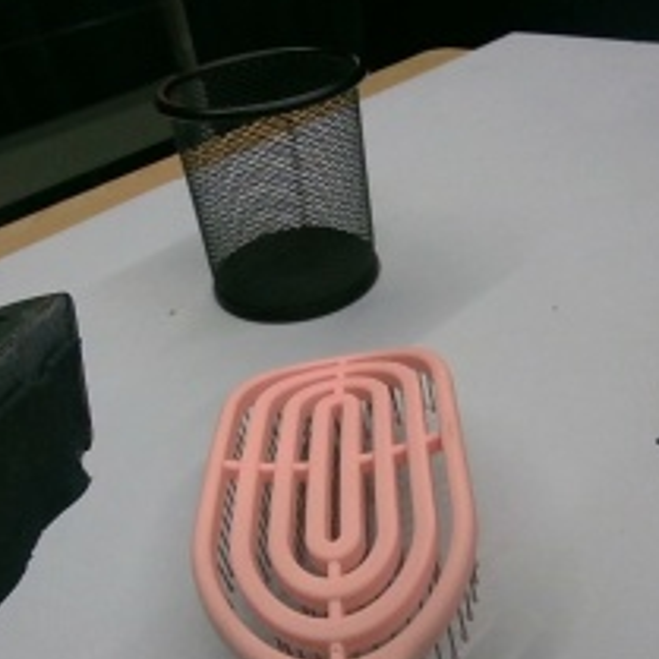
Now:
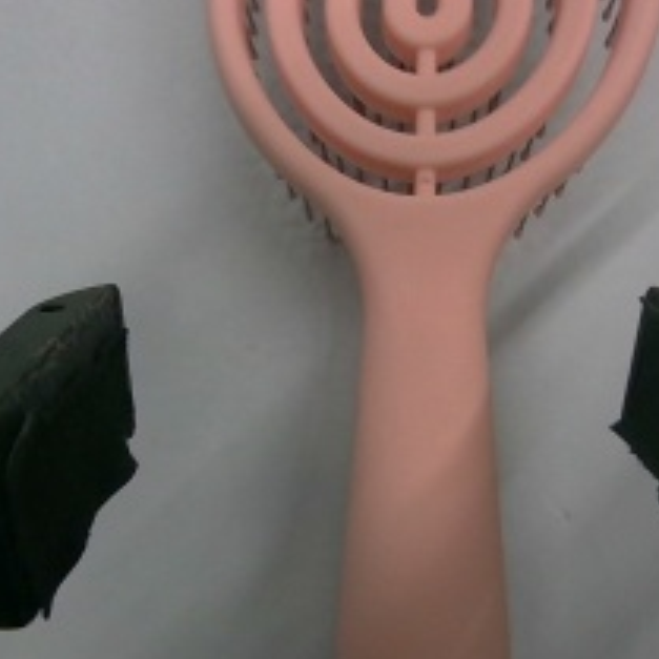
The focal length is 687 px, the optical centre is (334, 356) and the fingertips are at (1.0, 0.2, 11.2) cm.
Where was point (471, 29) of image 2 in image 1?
[362, 545]
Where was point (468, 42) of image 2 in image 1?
[360, 554]
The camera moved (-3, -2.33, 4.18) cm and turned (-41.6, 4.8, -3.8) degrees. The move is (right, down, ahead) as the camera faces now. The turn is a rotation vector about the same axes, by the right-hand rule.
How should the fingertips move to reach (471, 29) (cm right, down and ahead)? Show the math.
Match in image 1: (362, 545)
Lens distortion: small
Corrected for the turn = (362, 545) rotated by (41.6, -4.8, 3.8) degrees = (306, 17)
Shift in x = 306 - 471 = -165 px
Pixels from centre = 306 - 334 = -28 px
Depth = (focal length * move right - pixels from centre * move ahead) / shift = (687 * (-3) - (-28) * 4.18) / (-165) = (-2061 - (-117.04)) / (-165) = -1943.96 / (-165) = 11.8 cm
Right of the camera = (x - centre x) * depth / focal length = (471 - 334) * 11.8 / 687 = 2.4 cm
Down from the camera = (y - centre y) * depth / focal length = (29 - 356) * 11.8 / 687 = -5.6 cm
Offset = (right, down, depth) - fingertips = (2.4, -5.6, 11.8) - (1.0, 0.2, 11.2) = (1.4, -5.8, 0.6) cm
Would the fingertips close on that exact spot? no
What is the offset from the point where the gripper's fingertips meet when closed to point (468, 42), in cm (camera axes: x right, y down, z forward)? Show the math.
Match in image 1: (360, 554)
Lens distortion: small
Corrected for the turn = (360, 554) rotated by (41.6, -4.8, 3.8) degrees = (304, 27)
Shift in x = 304 - 468 = -164 px
Pixels from centre = 304 - 334 = -30 px
Depth = (focal length * move right - pixels from centre * move ahead) / shift = (687 * (-3) - (-30) * 4.18) / (-164) = (-2061 - (-125.4)) / (-164) = -1935.6 / (-164) = 11.8 cm
Right of the camera = (x - centre x) * depth / focal length = (468 - 334) * 11.8 / 687 = 2.3 cm
Down from the camera = (y - centre y) * depth / focal length = (42 - 356) * 11.8 / 687 = -5.4 cm
Offset = (right, down, depth) - fingertips = (2.3, -5.4, 11.8) - (1.0, 0.2, 11.2) = (1.3, -5.6, 0.6) cm
Would the fingertips close on that exact spot? no
